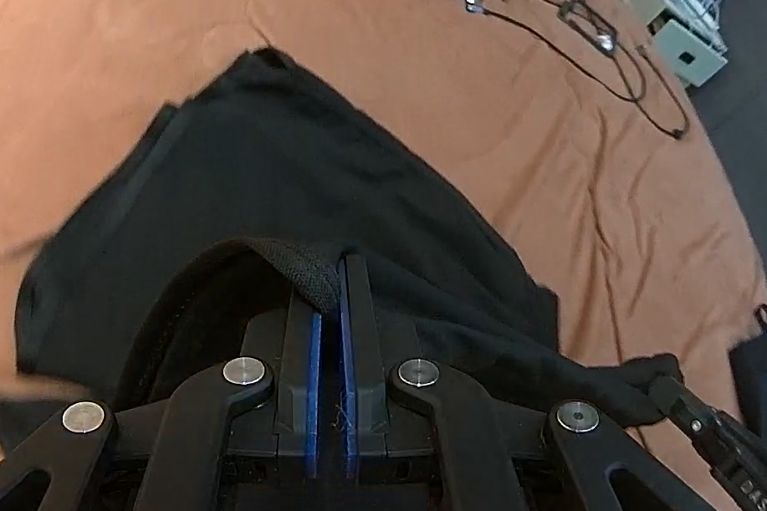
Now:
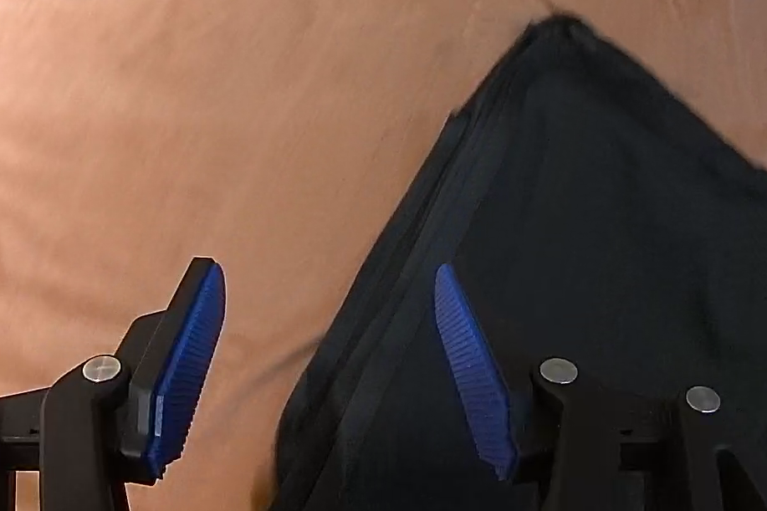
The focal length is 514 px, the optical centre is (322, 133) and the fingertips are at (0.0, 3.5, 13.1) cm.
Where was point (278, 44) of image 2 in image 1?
[65, 42]
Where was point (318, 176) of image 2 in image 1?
[72, 132]
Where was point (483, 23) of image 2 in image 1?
[212, 47]
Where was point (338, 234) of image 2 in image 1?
[78, 170]
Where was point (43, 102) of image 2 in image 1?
out of view
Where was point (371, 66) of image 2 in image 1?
[123, 65]
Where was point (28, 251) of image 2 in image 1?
out of view
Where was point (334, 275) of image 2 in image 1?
[73, 195]
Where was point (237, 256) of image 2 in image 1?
[11, 176]
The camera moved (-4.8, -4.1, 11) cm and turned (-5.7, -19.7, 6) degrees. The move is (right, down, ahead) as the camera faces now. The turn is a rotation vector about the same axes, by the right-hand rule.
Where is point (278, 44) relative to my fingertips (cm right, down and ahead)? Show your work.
In image 1: (65, 42)
Lens distortion: too large to triangulate
Depth by eye ≈ 25.5 cm
Right of the camera = (x − centre x) × depth / focal length = (278 − 322) × 25.5 / 514 = -2.2 cm
Down from the camera = (y − centre y) × depth / focal length = (44 − 133) × 25.5 / 514 = -4.4 cm
Offset = (right, down, depth) − fingertips = (-2.2, -4.4, 25.5) − (0.0, 3.5, 13.1) = (-2.2, -7.9, 12.4) cm
Would closing now pinch that exact spot? no
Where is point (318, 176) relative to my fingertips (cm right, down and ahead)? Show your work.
In image 1: (72, 132)
Lens distortion: large, but it has little effect on this depth
With the camera's turn undone = (72, 132) rotated by (5.7, 19.7, -6) degrees = (264, 98)
Parallax in y = 98 − 176 = -78 px
Pixels from centre = 98 − 133 = -35 px
Depth = (focal length × move down − pixels from centre × move ahead) / parallax = (514 × (-4.1) − (-35) × 11) / (-78) = (-2107.4 − (-385)) / (-78) = -1722.4 / (-78) = 22.1 cm
Right of the camera = (x − centre x) × depth / focal length = (318 − 322) × 22.1 / 514 = -0.2 cm
Down from the camera = (y − centre y) × depth / focal length = (176 − 133) × 22.1 / 514 = 1.8 cm
Offset = (right, down, depth) − fingertips = (-0.2, 1.8, 22.1) − (0.0, 3.5, 13.1) = (-0.2, -1.7, 9.0) cm
Would closing now pinch that exact spot? no
